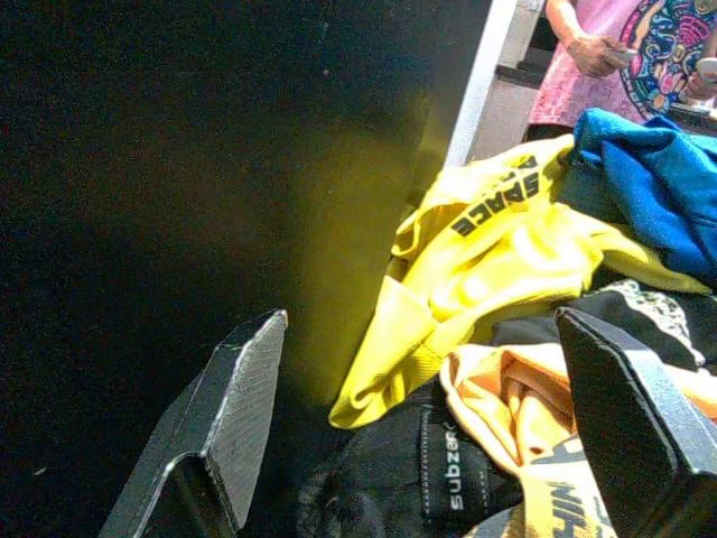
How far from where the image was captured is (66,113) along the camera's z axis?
8.3 cm

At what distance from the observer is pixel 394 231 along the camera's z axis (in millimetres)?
275

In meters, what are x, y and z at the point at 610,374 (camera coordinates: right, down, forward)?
(0.046, 0.020, 0.085)

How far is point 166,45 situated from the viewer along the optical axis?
9.5 centimetres

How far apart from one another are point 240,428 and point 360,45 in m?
0.135

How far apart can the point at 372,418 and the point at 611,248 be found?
0.177 meters

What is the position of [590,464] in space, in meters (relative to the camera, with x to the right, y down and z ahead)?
(0.045, 0.039, 0.090)

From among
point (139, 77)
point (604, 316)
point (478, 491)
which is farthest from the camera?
point (604, 316)

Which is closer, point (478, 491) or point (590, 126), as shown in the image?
point (478, 491)

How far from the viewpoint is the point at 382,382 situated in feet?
0.893

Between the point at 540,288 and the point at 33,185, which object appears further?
the point at 540,288

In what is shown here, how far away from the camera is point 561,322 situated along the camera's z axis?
10.9cm

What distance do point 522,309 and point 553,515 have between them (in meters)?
0.150

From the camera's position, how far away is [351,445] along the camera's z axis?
199mm

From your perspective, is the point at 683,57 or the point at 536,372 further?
the point at 683,57

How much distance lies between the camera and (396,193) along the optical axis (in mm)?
254

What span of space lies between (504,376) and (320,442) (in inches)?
5.68

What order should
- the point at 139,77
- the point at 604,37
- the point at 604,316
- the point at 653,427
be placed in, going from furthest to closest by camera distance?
1. the point at 604,37
2. the point at 604,316
3. the point at 139,77
4. the point at 653,427

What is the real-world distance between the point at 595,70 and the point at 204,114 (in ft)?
3.803

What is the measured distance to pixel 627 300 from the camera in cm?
25.5

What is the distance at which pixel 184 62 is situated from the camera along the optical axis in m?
0.100

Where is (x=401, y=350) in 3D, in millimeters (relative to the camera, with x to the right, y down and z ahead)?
(22, 47, 263)

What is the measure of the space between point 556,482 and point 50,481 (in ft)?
0.443
